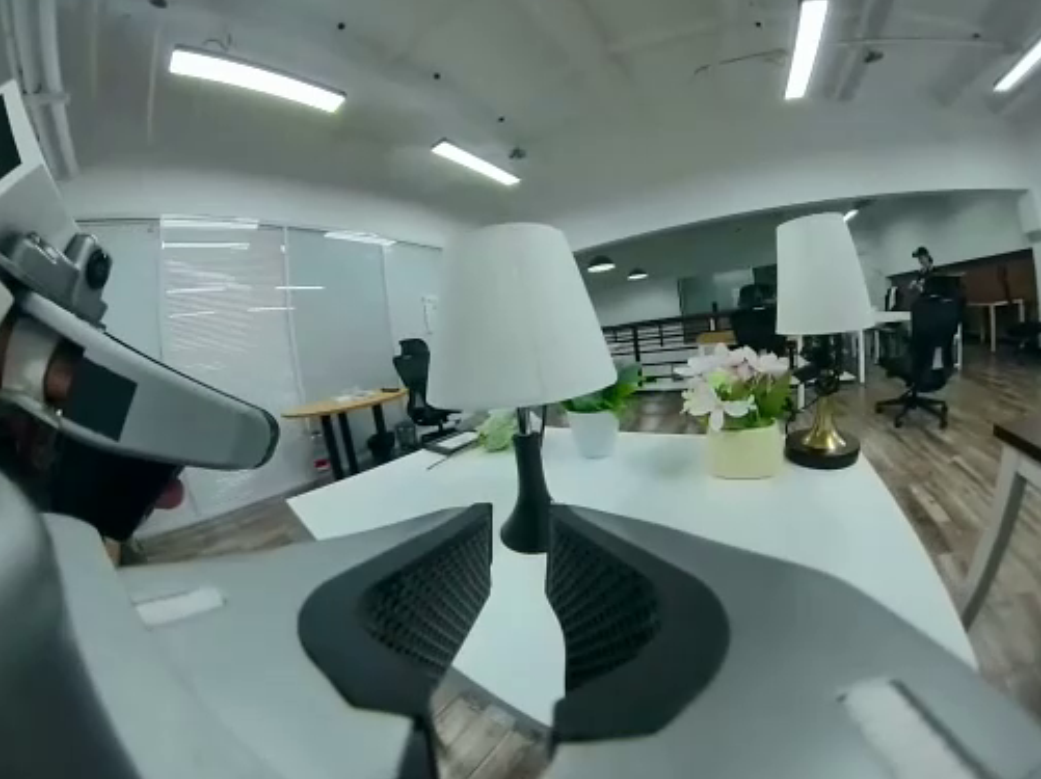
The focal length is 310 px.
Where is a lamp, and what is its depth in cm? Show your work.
Position in the image: (518, 339)
Endpoints: (463, 408), (609, 354)
Apparent size = sqrt((609 - 463)**2 + (408 - 354)**2) = 156 px
Physical size ~ 14.6 cm
Distance from the camera = focal length * physical size / apparent size = 310 * 14.6 / 156 = 29.0 cm
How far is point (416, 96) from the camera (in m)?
2.524
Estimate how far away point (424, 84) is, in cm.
239.2
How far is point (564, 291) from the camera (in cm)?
28.7
